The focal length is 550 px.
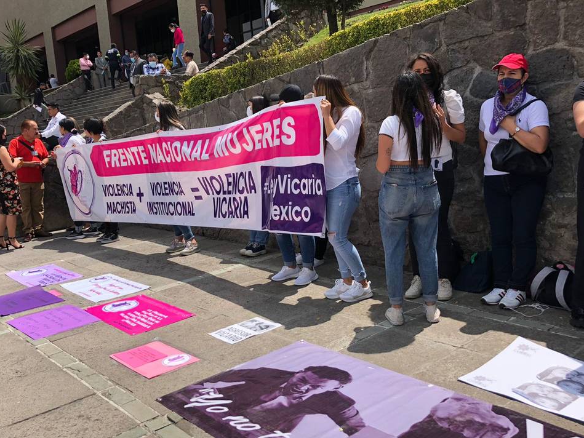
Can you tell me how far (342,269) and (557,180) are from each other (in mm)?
1956

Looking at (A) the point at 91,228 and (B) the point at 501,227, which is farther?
(A) the point at 91,228

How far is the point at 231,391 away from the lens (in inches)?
133

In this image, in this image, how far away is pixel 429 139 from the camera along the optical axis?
13.2ft

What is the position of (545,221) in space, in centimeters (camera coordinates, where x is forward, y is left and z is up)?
(465, -213, -2)

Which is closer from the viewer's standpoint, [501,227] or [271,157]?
[501,227]

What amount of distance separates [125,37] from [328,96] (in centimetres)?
2577

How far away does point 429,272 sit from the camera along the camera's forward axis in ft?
14.0

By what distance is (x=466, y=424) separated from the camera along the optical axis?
2814mm

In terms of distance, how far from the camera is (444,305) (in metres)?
4.66

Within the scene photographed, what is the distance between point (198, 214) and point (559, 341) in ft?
14.6

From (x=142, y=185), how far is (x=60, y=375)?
4310mm

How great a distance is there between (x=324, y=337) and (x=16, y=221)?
659cm

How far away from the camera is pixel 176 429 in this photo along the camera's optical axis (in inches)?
120

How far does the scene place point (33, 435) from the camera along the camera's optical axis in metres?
3.09

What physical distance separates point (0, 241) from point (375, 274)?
20.5ft

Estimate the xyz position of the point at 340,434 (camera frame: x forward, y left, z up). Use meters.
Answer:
(2.81, -0.25, -1.10)

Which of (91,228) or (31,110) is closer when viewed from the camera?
(91,228)

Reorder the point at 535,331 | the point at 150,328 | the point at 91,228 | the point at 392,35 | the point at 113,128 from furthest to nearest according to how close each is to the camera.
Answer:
the point at 113,128, the point at 91,228, the point at 392,35, the point at 150,328, the point at 535,331

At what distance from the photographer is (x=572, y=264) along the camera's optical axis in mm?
4485

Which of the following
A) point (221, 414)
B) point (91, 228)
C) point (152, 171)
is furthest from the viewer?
point (91, 228)

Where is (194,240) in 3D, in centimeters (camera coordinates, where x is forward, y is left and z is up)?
(761, 135, -30)

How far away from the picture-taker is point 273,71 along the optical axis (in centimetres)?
1060
